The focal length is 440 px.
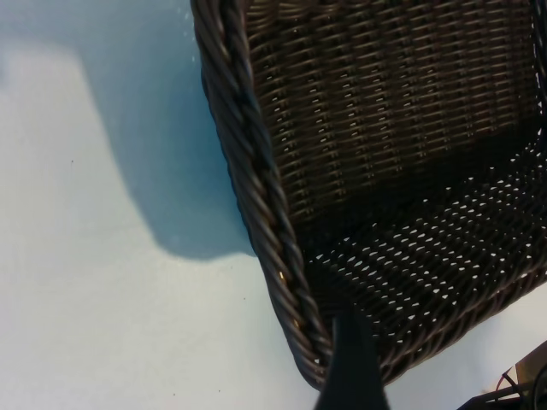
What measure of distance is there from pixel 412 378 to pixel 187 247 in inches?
9.02

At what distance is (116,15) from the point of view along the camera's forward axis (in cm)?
17.8

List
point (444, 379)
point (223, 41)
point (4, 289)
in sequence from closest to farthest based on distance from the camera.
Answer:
point (223, 41)
point (4, 289)
point (444, 379)

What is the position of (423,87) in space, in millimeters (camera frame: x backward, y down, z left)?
(-255, -61, -83)

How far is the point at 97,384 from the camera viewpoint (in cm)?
21.2

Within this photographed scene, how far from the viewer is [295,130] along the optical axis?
0.22m

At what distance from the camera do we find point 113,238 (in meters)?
0.20

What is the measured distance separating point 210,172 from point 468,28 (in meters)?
0.17

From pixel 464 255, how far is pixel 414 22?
0.13 metres

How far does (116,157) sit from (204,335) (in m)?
0.11

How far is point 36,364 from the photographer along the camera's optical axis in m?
0.20

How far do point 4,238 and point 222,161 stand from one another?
0.317 feet

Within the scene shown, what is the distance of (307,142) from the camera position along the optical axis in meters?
0.23

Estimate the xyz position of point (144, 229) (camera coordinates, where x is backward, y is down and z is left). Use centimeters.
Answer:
(-20.5, 1.6, 6.2)

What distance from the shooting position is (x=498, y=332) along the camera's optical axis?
39.7cm

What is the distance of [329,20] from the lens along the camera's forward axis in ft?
0.72

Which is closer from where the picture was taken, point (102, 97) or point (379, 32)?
point (102, 97)

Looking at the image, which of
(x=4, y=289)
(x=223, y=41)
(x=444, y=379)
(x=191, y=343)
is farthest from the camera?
(x=444, y=379)

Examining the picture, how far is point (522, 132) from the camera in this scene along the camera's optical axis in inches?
11.53

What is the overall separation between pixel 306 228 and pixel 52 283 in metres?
0.12

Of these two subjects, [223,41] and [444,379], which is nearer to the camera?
[223,41]

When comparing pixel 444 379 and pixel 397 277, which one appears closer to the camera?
pixel 397 277

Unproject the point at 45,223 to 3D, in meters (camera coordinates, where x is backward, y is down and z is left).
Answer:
(-0.183, 0.012, 0.096)
